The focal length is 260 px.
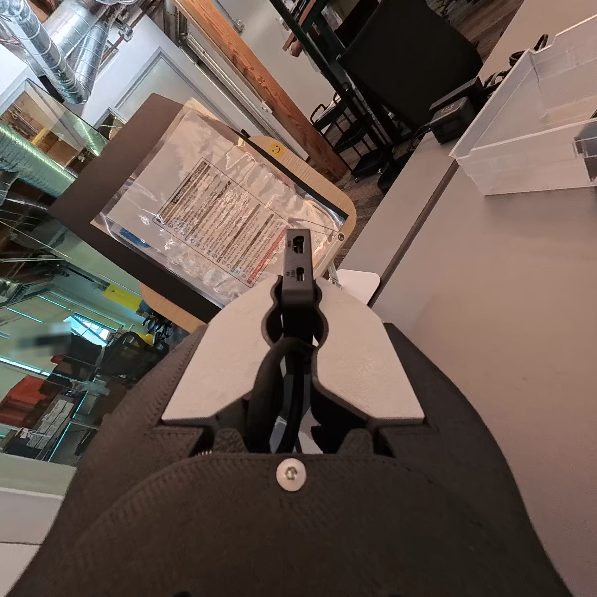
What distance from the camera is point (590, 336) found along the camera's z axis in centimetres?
24.7

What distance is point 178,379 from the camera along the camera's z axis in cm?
7.3

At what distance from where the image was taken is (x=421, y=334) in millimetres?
380

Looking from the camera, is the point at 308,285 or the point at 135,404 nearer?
the point at 135,404

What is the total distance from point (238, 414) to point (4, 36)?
12.116 ft

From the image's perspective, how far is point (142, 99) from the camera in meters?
3.18

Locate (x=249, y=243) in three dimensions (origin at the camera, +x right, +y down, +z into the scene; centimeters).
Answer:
(-8.0, -9.0, 41.6)

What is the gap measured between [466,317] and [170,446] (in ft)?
1.26

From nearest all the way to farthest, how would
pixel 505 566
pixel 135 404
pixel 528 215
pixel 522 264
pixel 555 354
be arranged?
1. pixel 505 566
2. pixel 135 404
3. pixel 555 354
4. pixel 522 264
5. pixel 528 215

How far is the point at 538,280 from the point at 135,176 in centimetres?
56.0

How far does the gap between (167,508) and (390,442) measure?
0.05m

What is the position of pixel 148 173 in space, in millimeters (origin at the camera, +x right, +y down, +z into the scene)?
(-226, -187, 382)

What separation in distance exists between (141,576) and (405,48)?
1235 mm

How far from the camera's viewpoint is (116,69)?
2.95m

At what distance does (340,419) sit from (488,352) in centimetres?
32.0

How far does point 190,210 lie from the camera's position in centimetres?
39.7

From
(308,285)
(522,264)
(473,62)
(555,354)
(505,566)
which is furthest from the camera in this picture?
(473,62)

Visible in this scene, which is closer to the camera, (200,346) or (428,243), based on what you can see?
(200,346)

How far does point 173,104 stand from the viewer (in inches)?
17.84

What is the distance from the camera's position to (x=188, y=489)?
0.156 ft

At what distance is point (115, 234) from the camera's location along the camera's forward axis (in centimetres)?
37.5

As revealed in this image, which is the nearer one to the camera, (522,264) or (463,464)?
(463,464)

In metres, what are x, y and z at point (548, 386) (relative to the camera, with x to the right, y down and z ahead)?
(0.245, 0.086, 0.250)
